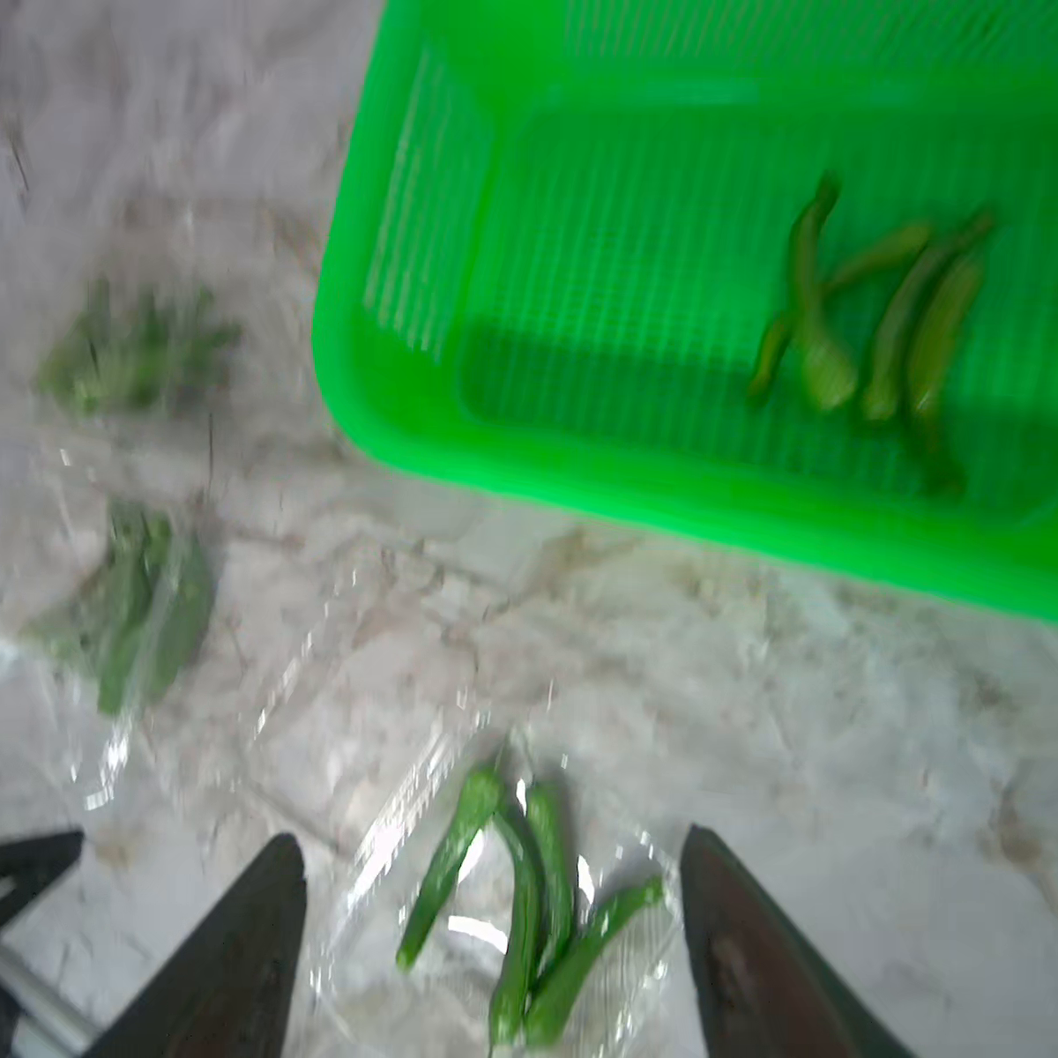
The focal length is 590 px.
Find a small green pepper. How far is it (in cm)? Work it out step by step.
Location: (484, 791)
Edge pixels: (408, 970), (493, 770)
Size in the image = √((493 − 408)² + (970 − 770)²) = 217 px
Actual size ≈ 11.6 cm
Distance = focal length × actual size / size in the image = 590 × 11.6 / 217 = 31.5 cm
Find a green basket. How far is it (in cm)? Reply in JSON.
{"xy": [590, 160], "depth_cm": 34.3}
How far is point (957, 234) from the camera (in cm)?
27.3
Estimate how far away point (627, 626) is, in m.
0.318
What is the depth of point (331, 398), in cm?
27.3
